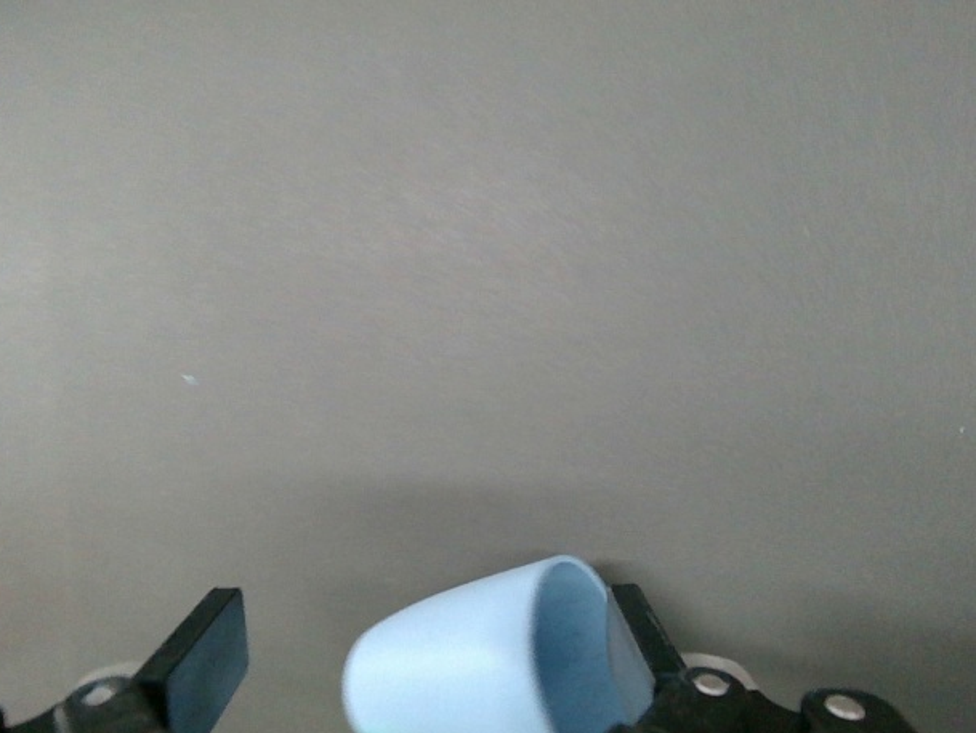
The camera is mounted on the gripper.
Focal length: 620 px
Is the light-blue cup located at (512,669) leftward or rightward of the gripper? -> right
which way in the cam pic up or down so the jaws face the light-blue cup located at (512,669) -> down
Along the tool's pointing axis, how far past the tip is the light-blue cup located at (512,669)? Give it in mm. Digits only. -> 34
